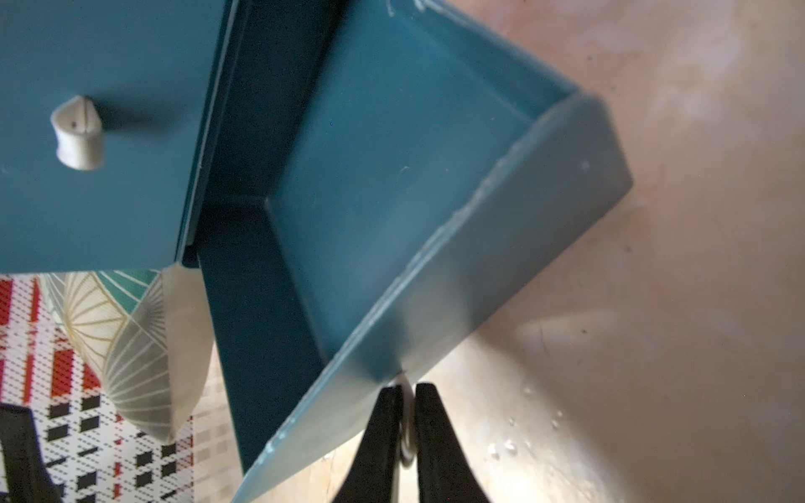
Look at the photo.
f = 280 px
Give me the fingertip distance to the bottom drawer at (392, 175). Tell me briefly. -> About 8.8 centimeters.
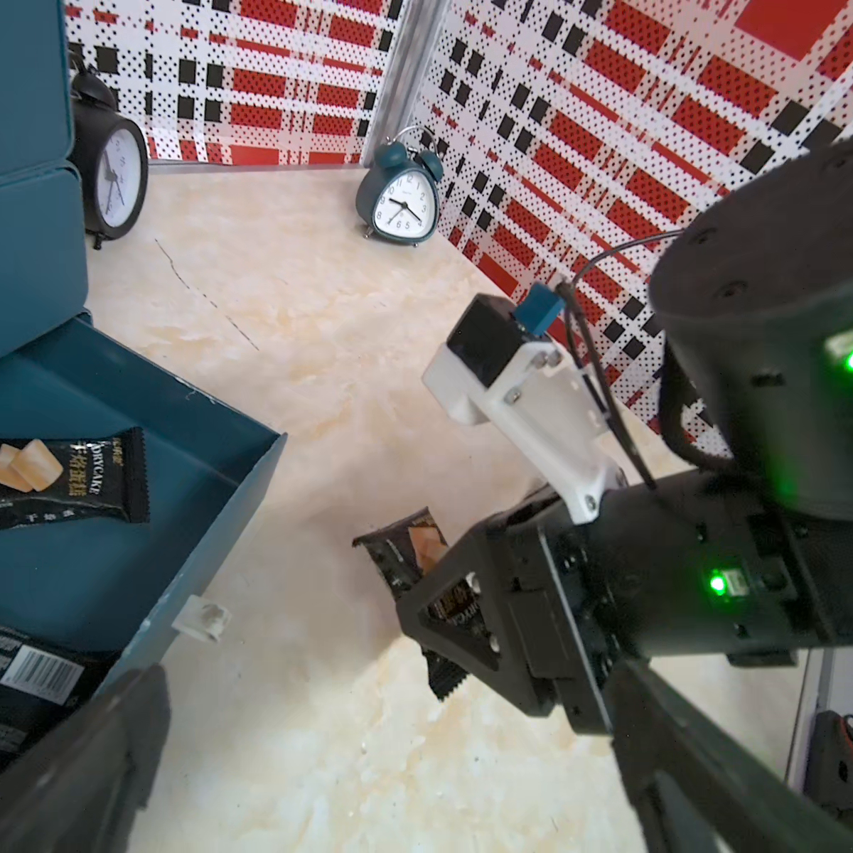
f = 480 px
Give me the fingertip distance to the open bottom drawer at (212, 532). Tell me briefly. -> About 14.1 centimeters.
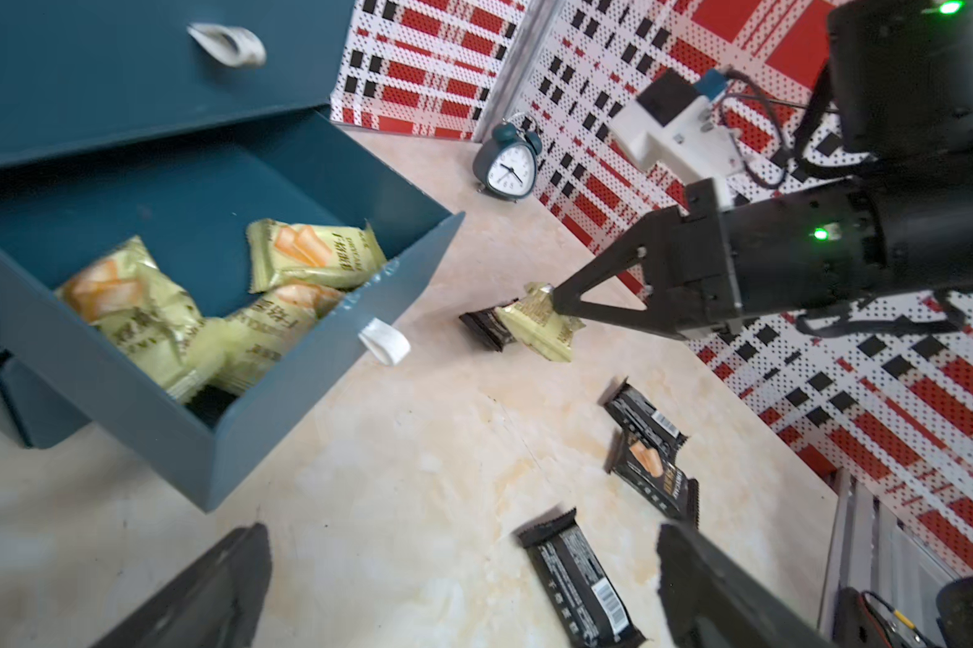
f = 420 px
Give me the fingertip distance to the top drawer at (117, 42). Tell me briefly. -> About 18.5 centimeters.
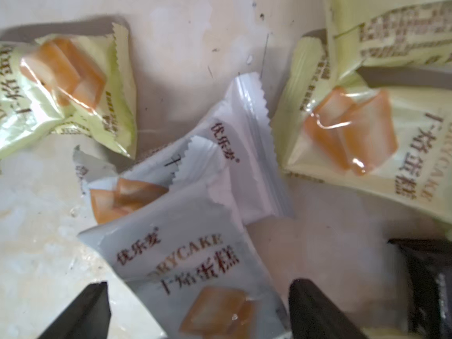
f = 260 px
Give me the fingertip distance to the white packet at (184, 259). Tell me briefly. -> About 1.8 centimeters.
